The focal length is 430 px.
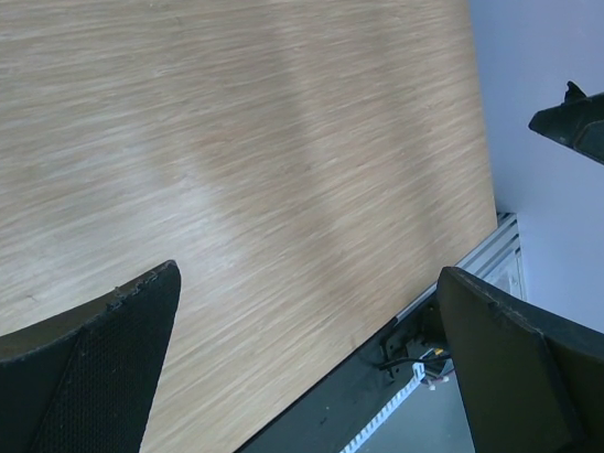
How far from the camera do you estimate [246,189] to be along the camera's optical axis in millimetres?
436

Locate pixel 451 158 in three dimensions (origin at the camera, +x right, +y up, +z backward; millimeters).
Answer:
(231, 105, -655)

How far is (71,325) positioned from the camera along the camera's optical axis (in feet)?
0.30

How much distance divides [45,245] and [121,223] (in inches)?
2.23

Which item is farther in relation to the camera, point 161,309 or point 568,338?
point 161,309

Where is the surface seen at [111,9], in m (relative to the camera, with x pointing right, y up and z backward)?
(-0.150, 0.172, -0.342)

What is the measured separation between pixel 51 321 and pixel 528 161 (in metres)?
0.79

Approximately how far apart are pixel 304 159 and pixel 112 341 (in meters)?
0.39

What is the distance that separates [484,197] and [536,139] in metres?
0.13

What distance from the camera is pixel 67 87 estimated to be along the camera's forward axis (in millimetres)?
330

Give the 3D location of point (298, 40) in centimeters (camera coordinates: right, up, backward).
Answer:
(-0.4, 19.9, -45.6)

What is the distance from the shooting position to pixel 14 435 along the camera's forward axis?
0.225 ft

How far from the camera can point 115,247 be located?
1.192ft

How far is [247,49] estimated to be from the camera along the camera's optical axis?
420 mm

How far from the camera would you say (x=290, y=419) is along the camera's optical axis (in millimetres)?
499

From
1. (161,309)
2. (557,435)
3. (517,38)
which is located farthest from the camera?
(517,38)

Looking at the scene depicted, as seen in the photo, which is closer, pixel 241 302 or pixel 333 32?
pixel 241 302

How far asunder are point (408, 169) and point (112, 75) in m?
0.39

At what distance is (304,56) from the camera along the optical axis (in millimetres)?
464

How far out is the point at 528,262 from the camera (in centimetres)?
82.2

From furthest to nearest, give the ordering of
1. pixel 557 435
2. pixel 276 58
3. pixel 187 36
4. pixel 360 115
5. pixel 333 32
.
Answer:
1. pixel 360 115
2. pixel 333 32
3. pixel 276 58
4. pixel 187 36
5. pixel 557 435

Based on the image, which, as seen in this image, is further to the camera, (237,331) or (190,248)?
(237,331)

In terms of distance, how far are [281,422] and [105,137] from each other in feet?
1.15
